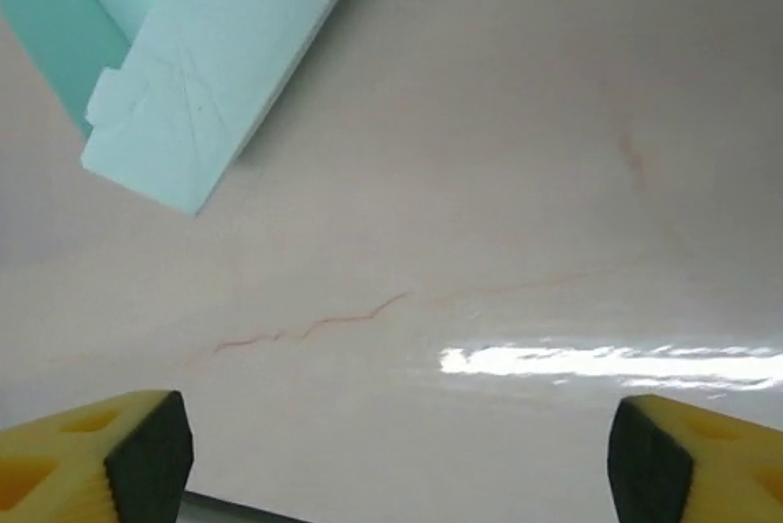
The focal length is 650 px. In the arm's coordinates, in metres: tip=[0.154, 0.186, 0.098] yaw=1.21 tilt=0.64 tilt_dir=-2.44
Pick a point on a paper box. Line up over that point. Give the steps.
Paper box: at (165, 17)
Spot straight below the gripper: (582, 279)
Offset right in the picture ~ -0.095 m
Offset up in the picture ~ 0.066 m
Picture right, in the arm's axes = (cos(yaw), sin(yaw)) = (cos(1.21), sin(1.21)) = (0.353, 0.936)
Picture up, in the arm's axes = (-sin(yaw), cos(yaw)) = (-0.936, 0.353)
Move = offset right * picture right + offset up * picture up = -0.095 * (0.353, 0.936) + 0.066 * (-0.936, 0.353) = (-0.095, -0.066) m
New position = tip + move = (0.154, 0.186) + (-0.095, -0.066) = (0.059, 0.120) m
Distance to move = sqrt((-0.095)**2 + (-0.066)**2) = 0.116 m
Lined up before moving (within 0.02 m)? 0.116 >= 0.02, so no
